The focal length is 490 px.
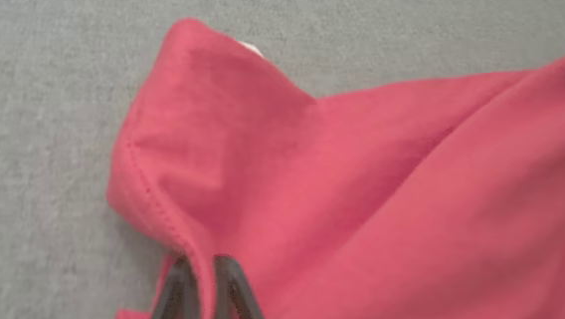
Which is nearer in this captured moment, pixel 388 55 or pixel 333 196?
pixel 333 196

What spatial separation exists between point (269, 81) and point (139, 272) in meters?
0.06

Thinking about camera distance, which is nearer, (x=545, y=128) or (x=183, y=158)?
(x=183, y=158)

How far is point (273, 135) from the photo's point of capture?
13.9 centimetres

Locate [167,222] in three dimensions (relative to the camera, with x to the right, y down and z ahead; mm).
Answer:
(-24, 13, 99)

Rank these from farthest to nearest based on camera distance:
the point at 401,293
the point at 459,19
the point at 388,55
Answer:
the point at 459,19 > the point at 388,55 > the point at 401,293

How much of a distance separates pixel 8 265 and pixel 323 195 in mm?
80

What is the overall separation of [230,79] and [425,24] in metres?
0.13

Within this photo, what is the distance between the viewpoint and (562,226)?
0.423ft

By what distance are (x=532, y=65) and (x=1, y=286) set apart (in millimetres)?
223

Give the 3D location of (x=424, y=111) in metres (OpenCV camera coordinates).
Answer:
(0.041, -0.014, 0.154)

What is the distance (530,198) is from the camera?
0.415 ft

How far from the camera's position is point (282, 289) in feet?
0.37

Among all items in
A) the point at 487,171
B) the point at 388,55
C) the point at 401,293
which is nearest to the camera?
the point at 401,293

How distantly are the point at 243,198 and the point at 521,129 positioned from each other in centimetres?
7.7

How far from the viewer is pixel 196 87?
12.4 cm

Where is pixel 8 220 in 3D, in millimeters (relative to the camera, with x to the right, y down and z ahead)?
(-66, 14, 109)

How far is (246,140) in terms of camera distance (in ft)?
0.43

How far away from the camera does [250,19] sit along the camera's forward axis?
200mm

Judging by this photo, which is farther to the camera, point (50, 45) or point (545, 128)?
point (50, 45)

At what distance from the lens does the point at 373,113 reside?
15.4cm

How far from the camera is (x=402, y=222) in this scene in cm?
11.2

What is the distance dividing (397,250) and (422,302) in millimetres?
12
